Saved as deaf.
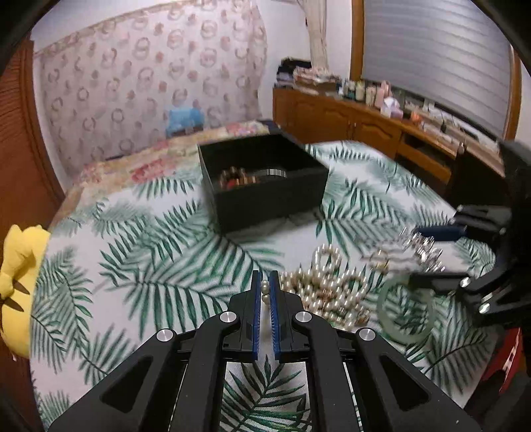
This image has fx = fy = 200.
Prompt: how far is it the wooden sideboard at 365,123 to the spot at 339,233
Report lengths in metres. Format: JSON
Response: {"answer_m": 1.303}

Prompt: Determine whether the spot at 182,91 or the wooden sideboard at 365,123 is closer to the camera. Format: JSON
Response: {"answer": "wooden sideboard at 365,123"}

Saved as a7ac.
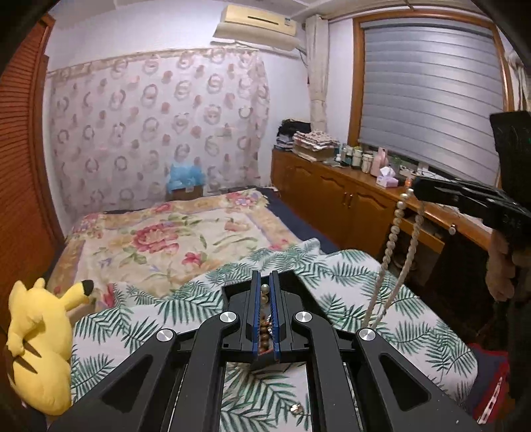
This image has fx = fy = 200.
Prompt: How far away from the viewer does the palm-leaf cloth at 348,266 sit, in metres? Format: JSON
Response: {"answer_m": 0.443}

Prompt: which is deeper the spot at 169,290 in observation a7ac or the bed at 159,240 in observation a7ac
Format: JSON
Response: {"answer": "bed at 159,240 in observation a7ac"}

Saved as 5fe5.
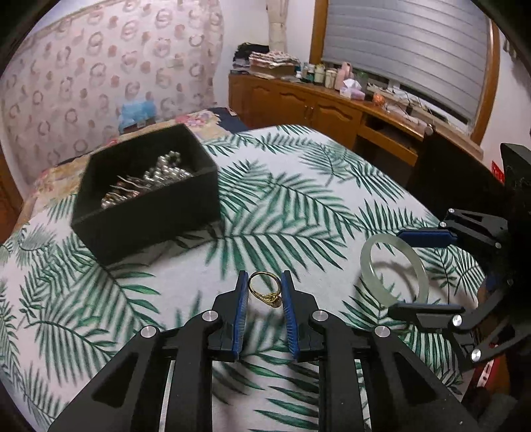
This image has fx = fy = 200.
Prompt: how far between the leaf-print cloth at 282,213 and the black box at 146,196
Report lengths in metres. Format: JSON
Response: {"answer_m": 0.126}

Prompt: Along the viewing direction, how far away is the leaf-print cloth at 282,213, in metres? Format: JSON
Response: {"answer_m": 0.201}

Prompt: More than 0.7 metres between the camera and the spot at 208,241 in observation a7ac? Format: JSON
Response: {"answer": true}

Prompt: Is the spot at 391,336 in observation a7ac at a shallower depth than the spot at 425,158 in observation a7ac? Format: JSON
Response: {"answer": true}

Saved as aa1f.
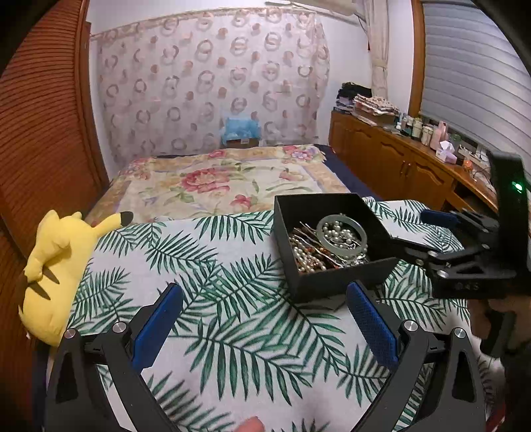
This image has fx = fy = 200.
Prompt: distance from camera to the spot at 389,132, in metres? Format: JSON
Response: {"answer_m": 1.251}

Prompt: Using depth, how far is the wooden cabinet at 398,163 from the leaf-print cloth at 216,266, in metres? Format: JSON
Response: {"answer_m": 1.494}

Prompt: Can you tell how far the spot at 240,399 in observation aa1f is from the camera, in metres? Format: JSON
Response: {"answer_m": 0.132}

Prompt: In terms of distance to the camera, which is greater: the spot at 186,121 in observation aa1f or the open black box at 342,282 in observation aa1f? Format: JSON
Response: {"answer": "spot at 186,121 in observation aa1f"}

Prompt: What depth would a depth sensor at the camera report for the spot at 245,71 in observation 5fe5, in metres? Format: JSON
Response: {"answer_m": 1.554}

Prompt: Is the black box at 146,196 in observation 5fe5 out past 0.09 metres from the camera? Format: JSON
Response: {"answer": true}

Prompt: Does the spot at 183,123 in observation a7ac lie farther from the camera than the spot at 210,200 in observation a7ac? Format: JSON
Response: {"answer": true}

